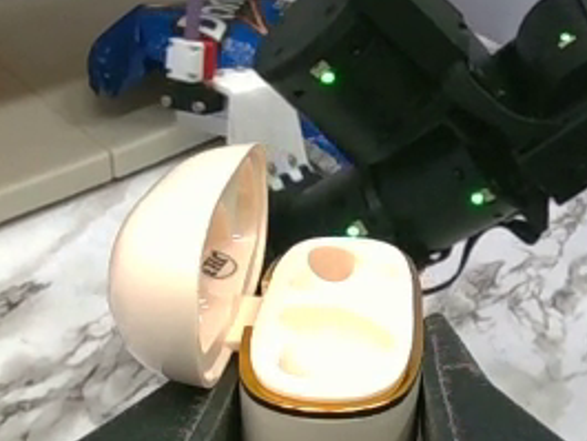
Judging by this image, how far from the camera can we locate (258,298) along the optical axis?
129mm

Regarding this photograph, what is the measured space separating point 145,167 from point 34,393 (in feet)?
0.694

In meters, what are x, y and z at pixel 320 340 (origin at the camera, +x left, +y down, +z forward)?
(-0.004, 0.015, 0.112)

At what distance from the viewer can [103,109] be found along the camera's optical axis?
655mm

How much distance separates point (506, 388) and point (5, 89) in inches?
16.42

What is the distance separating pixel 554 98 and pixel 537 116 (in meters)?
0.010

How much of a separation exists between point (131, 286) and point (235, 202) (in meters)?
0.028

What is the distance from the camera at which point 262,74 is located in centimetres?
33.4

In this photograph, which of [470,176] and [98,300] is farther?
[98,300]

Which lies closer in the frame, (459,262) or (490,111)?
(490,111)

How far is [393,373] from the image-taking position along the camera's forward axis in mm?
104

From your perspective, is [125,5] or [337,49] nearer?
[337,49]

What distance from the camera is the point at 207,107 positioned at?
16.52 inches

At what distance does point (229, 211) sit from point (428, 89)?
8.88 inches

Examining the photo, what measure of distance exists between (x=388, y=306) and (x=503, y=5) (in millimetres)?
876

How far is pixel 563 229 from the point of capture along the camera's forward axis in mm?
655

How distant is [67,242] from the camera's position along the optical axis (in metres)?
0.575

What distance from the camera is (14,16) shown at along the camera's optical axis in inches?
29.37

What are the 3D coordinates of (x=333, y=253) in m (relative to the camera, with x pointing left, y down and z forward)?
(-0.006, 0.005, 0.133)

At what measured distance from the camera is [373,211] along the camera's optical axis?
37.4 cm

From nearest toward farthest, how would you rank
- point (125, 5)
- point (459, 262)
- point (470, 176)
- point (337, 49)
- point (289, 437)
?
point (289, 437) → point (337, 49) → point (470, 176) → point (459, 262) → point (125, 5)

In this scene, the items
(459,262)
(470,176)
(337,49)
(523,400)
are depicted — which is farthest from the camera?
(459,262)

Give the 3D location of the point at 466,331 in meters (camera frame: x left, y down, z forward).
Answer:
(-0.113, 0.072, 0.556)
